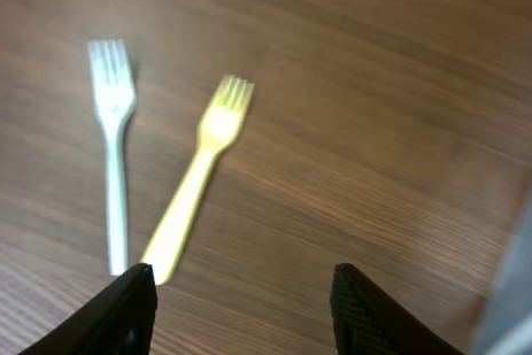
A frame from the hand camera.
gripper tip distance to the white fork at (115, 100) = 21.5 centimetres
